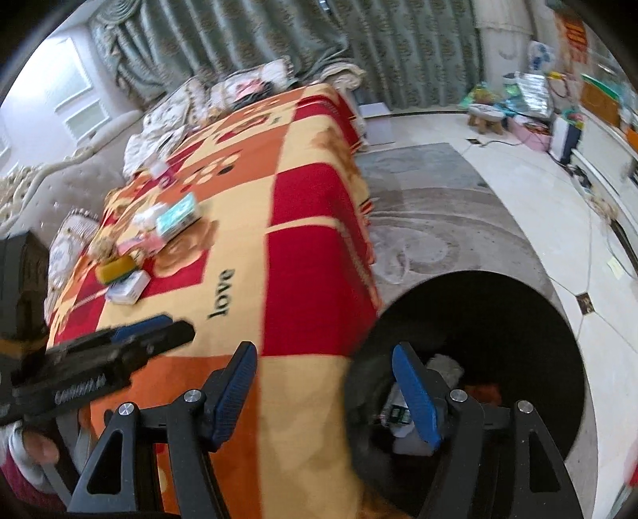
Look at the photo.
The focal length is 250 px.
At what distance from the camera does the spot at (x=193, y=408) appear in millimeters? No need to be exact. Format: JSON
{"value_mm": 67}

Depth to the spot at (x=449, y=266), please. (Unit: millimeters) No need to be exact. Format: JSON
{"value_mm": 719}

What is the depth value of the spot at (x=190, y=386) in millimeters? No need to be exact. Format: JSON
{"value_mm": 181}

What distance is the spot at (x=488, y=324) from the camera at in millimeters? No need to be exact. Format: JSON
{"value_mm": 204}

